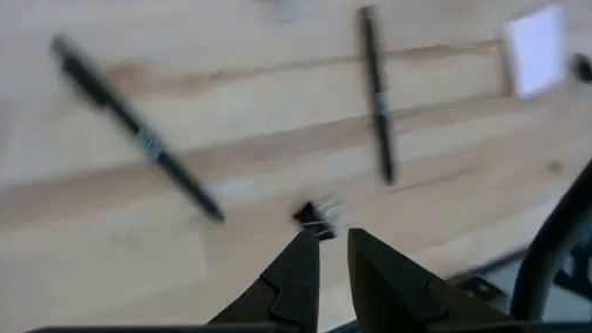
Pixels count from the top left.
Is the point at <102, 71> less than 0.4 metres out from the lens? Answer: yes
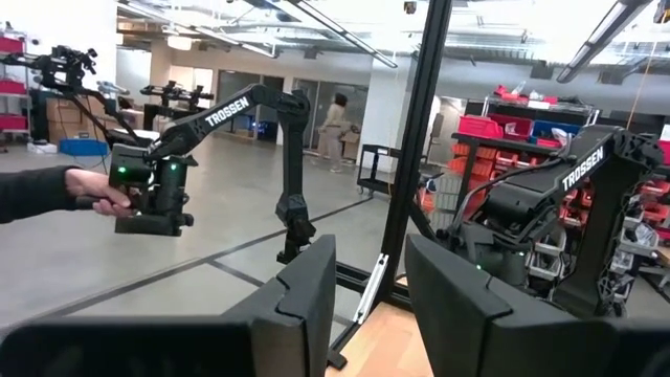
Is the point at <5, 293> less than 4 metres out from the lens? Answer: yes
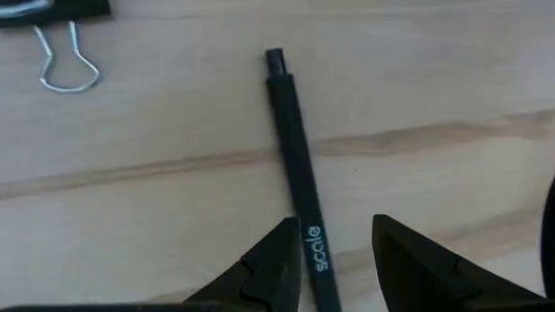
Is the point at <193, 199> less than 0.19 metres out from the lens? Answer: yes
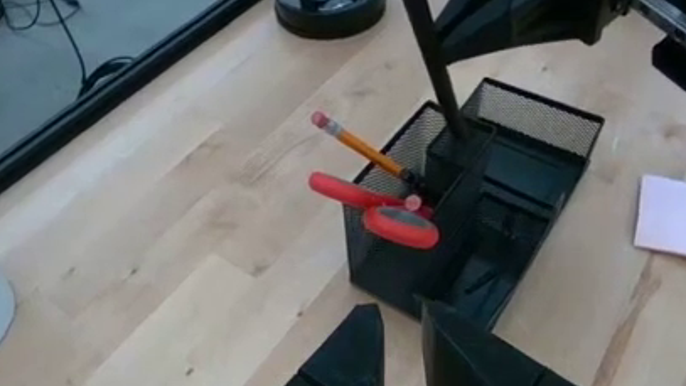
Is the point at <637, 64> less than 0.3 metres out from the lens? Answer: no
